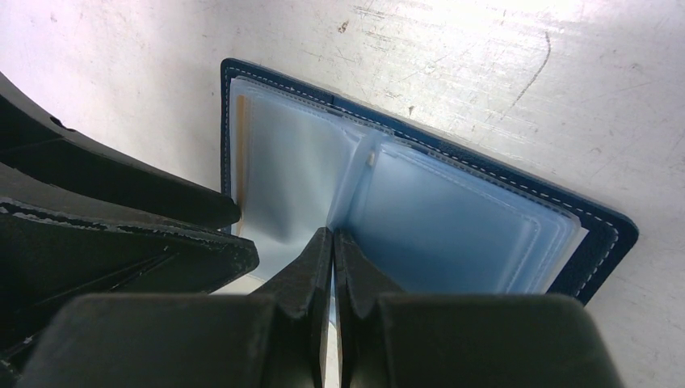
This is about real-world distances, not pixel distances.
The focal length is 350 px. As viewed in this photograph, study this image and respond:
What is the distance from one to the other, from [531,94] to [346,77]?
2.46 inches

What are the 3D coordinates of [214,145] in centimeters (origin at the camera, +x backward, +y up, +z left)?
(-18.7, 2.6, 6.7)

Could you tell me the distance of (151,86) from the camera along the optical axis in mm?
205

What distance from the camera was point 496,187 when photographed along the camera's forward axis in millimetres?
110

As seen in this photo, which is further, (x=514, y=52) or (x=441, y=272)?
(x=441, y=272)

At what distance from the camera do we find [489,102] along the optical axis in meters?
0.10

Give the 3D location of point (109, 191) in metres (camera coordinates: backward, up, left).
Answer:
(-0.147, 0.001, 0.098)

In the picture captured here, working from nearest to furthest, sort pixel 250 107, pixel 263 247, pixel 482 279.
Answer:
pixel 482 279, pixel 250 107, pixel 263 247

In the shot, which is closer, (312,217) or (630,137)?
(630,137)

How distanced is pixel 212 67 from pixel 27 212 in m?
0.10

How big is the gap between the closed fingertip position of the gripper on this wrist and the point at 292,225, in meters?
0.02

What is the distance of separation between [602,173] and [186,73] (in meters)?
0.18

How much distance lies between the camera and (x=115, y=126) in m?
0.24

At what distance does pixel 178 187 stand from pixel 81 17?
162 mm

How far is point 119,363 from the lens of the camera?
0.03 metres

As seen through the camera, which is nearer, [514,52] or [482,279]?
[514,52]

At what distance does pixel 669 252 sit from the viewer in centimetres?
9.1

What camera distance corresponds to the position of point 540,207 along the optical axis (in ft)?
0.34

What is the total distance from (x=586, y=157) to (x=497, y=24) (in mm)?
44

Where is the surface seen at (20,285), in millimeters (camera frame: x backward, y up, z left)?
(-103, -27, 95)

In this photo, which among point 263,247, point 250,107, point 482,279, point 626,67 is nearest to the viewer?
point 626,67

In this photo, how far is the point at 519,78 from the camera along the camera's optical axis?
98 millimetres

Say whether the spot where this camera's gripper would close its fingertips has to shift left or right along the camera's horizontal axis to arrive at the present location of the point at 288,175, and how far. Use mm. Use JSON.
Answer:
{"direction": "left", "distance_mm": 19}

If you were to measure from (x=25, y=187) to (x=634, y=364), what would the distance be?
18.2cm

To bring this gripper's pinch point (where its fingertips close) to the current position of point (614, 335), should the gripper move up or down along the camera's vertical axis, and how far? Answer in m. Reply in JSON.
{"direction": "down", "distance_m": 0.024}

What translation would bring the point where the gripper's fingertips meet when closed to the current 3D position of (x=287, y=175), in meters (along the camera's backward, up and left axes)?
(-0.004, 0.026, 0.020)

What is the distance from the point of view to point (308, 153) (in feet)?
0.47
